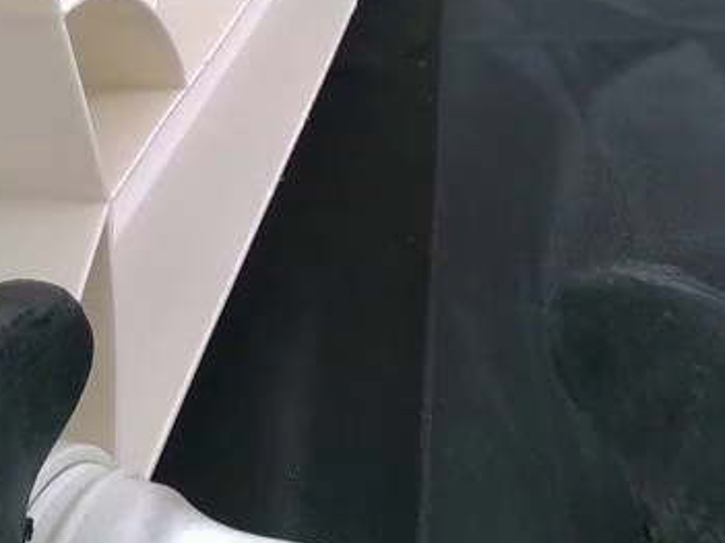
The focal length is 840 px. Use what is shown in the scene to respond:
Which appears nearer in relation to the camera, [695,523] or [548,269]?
[695,523]

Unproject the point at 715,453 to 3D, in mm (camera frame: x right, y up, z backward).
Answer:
(30, -16, -78)

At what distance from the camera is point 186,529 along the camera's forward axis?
0.107 meters

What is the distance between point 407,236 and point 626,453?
149 mm

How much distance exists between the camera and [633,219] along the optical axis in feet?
0.805

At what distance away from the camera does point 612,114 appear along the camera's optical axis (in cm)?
29.5

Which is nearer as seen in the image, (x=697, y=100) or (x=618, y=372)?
(x=618, y=372)

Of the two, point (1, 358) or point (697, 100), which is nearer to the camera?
point (1, 358)

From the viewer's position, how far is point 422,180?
0.264 m

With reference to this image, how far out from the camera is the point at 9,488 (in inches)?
3.08

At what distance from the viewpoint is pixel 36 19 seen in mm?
108

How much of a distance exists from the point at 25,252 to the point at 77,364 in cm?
3.5

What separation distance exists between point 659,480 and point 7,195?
0.330ft

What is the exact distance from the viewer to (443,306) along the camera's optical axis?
21.5cm

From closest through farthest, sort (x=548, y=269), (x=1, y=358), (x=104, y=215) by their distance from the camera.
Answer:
1. (x=1, y=358)
2. (x=104, y=215)
3. (x=548, y=269)

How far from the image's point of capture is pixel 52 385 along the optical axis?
0.292 feet

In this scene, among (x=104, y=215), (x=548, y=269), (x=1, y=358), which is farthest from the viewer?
(x=548, y=269)

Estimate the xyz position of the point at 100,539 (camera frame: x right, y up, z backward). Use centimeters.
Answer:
(-3.2, -3.3, -10.0)

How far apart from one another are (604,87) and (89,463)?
253 millimetres

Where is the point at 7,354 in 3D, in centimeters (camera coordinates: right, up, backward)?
(-3.4, -0.8, -7.7)

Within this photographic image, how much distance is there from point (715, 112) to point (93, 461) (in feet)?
0.809

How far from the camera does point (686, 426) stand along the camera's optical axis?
3.23 inches

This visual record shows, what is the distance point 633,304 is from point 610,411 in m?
0.014
